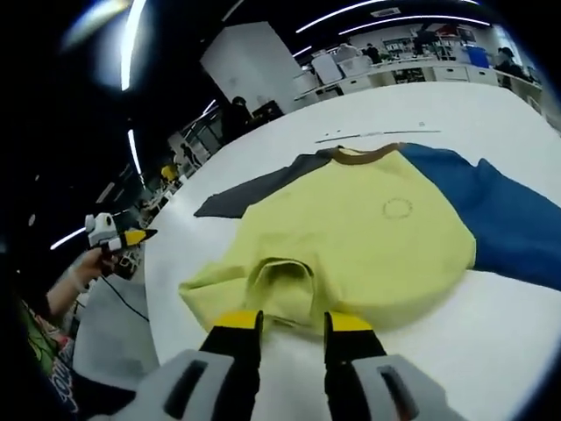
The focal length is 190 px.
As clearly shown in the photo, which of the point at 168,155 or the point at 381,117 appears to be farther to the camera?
the point at 168,155

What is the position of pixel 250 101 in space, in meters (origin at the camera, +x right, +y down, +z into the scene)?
(-0.638, -1.993, 2.445)

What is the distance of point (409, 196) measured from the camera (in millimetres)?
165

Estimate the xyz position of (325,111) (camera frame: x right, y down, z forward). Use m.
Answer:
(0.143, -0.452, 0.629)

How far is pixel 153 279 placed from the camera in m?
0.400

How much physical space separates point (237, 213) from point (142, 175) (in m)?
5.641

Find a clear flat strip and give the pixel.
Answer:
[368, 134]

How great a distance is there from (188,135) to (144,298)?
5.436 meters

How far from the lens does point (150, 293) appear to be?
1.165ft

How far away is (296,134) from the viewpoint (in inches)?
22.02

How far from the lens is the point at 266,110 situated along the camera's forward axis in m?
2.282

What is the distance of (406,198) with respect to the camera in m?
0.167

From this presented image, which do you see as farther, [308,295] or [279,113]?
[279,113]

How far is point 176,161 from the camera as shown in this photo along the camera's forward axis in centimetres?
438.7

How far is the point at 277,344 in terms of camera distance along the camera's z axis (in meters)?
0.137

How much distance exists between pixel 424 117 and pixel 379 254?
0.346 meters

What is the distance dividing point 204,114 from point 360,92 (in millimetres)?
5258

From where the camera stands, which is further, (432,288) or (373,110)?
(373,110)
